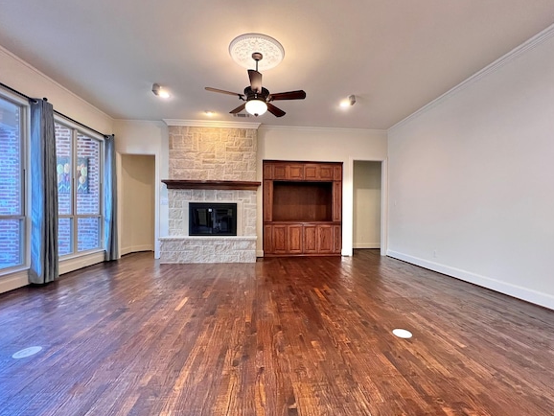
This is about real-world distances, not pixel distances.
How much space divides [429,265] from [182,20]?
17.3ft

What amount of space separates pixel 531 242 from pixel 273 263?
13.3ft

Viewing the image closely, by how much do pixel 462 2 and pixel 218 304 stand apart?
3.92m

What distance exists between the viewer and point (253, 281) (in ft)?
12.9

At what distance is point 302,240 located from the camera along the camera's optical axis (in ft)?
20.5

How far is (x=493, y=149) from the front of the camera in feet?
11.2

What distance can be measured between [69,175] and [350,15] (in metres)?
5.10

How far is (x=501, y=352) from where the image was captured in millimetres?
1877

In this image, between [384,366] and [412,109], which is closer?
[384,366]

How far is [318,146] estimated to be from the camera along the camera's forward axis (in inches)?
246

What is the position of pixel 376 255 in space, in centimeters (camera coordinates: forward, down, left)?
(616, 119, -248)

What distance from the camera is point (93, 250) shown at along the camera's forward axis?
5.20 m

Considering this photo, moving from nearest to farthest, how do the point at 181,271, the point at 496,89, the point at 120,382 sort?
the point at 120,382 < the point at 496,89 < the point at 181,271

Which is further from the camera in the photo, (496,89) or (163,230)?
(163,230)

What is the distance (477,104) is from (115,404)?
519 centimetres

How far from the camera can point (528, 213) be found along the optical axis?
9.66 ft

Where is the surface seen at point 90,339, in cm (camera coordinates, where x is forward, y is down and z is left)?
(211, 110, 155)

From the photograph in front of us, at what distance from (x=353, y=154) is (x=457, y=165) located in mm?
2560

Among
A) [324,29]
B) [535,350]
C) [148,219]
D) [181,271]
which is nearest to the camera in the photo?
[535,350]

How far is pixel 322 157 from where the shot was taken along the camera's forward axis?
6235 millimetres

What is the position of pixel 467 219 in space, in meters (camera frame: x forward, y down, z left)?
(3.82, 0.19, -2.96)

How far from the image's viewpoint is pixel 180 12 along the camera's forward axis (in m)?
2.56

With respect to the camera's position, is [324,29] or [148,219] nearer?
[324,29]
